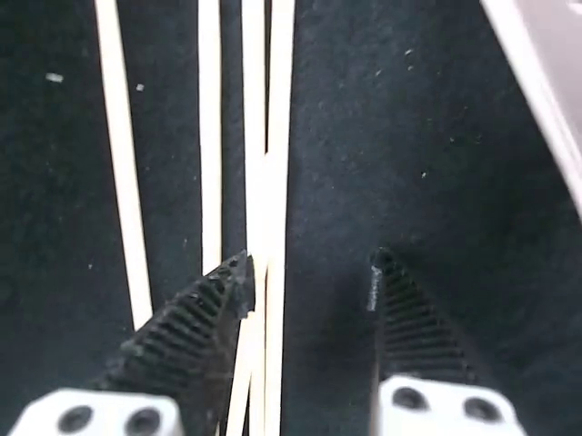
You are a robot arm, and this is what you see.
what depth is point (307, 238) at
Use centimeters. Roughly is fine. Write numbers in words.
Thirteen centimetres.
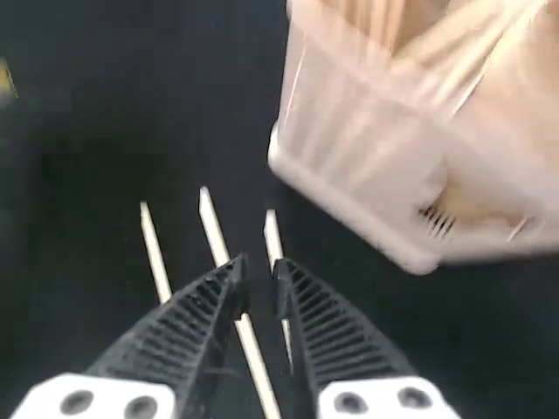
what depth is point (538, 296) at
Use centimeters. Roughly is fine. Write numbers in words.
Twenty-seven centimetres.
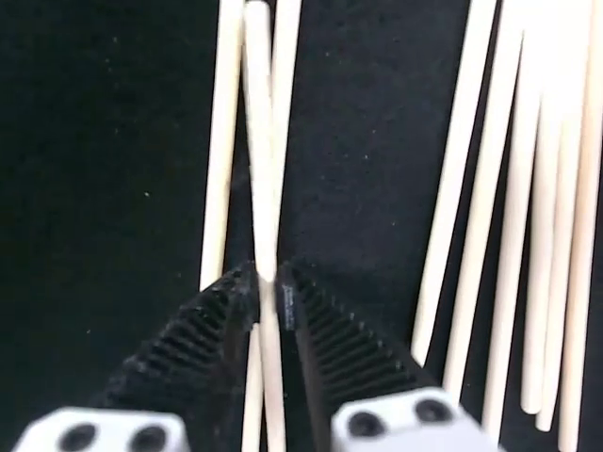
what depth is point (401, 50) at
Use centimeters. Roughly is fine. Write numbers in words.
Eleven centimetres.
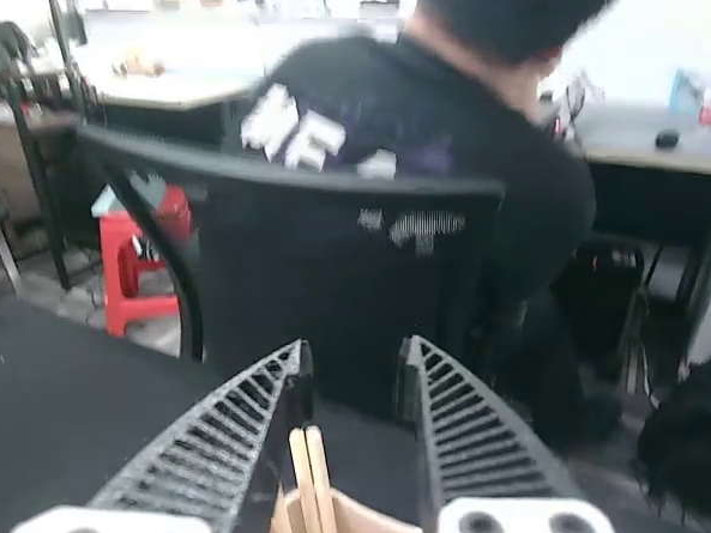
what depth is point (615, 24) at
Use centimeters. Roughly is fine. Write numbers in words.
One hundred fifty-six centimetres.
